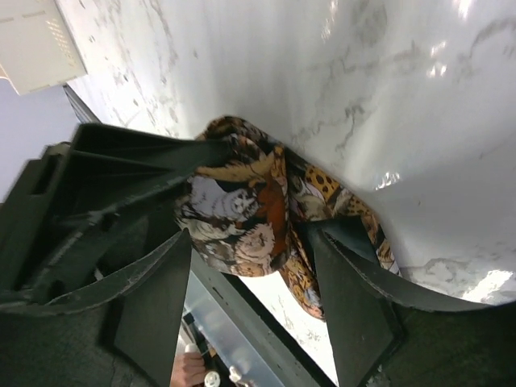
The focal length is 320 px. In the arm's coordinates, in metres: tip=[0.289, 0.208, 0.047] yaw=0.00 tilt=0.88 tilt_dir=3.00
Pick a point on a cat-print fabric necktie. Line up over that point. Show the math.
Cat-print fabric necktie: pixel (239, 209)
Where the gripper would land: (271, 225)
Error right in the image ≈ -0.012 m
Error up in the image ≈ 0.009 m
Image right, in the arm's axes = (cos(yaw), sin(yaw)) = (cos(0.00), sin(0.00)) = (1.000, 0.000)
Image up, in the arm's axes = (-sin(yaw), cos(yaw)) = (0.000, 1.000)
Move = error right × image right + error up × image up = -0.012 × (1.000, 0.000) + 0.009 × (0.000, 1.000) = (-0.012, 0.009) m
New position = tip + move = (0.289, 0.208) + (-0.012, 0.009) = (0.277, 0.217) m
Length of the move = √((-0.012)² + 0.009²) = 0.015 m
Lined up to begin with (within 0.02 m)? 0.015 < 0.02, so yes
